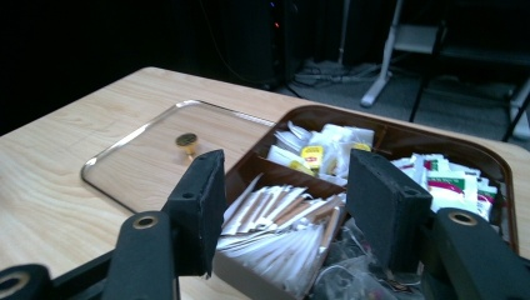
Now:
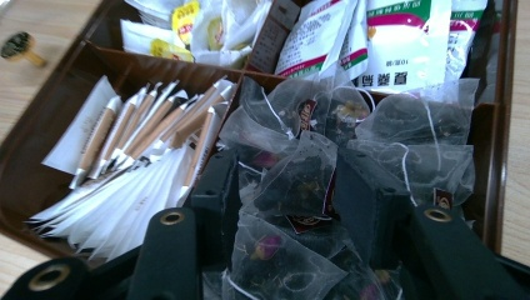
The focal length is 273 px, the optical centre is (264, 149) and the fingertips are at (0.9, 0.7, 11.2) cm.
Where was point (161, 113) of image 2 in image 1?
[296, 203]
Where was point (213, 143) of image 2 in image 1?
[339, 226]
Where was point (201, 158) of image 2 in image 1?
[332, 233]
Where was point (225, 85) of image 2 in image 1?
[345, 196]
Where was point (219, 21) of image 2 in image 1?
[335, 161]
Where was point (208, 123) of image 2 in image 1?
[334, 214]
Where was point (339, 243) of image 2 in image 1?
out of view
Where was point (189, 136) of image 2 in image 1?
[321, 219]
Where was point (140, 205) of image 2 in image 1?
[289, 254]
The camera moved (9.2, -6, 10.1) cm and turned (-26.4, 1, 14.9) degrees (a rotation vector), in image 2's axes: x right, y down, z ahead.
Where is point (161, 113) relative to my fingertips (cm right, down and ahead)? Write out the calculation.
Match in image 1: (296, 203)
Lens distortion: small
Corrected for the turn = (296, 203) rotated by (26.4, -1, -14.9) degrees = (288, 66)
Shift in x = 288 − 161 = 127 px
Pixels from centre = 288 − 264 = 24 px
Depth = (focal length × move right − pixels from centre × move ahead) / shift = (273 × 9.2 − 24 × 10.1) / 127 = (2511.6 − 242.4) / 127 = 2269.2 / 127 = 17.9 cm
Right of the camera = (x − centre x) × depth / focal length = (161 − 264) × 17.9 / 273 = -6.8 cm
Down from the camera = (y − centre y) × depth / focal length = (113 − 149) × 17.9 / 273 = -2.4 cm
Offset = (right, down, depth) − fingertips = (-6.8, -2.4, 17.9) − (0.9, 0.7, 11.2) = (-7.7, -3.1, 6.7) cm
Between the fingers? no
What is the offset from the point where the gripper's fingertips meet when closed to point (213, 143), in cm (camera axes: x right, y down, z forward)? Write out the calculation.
Match in image 1: (339, 226)
Lens distortion: small
Corrected for the turn = (339, 226) rotated by (26.4, -1, -14.9) degrees = (334, 78)
Shift in x = 334 − 213 = 121 px
Pixels from centre = 334 − 264 = 70 px
Depth = (focal length × move right − pixels from centre × move ahead) / shift = (273 × 9.2 − 70 × 10.1) / 121 = (2511.6 − 707) / 121 = 1804.6 / 121 = 14.9 cm
Right of the camera = (x − centre x) × depth / focal length = (213 − 264) × 14.9 / 273 = -2.8 cm
Down from the camera = (y − centre y) × depth / focal length = (143 − 149) × 14.9 / 273 = -0.3 cm
Offset = (right, down, depth) − fingertips = (-2.8, -0.3, 14.9) − (0.9, 0.7, 11.2) = (-3.7, -1.0, 3.7) cm
Between the fingers? no
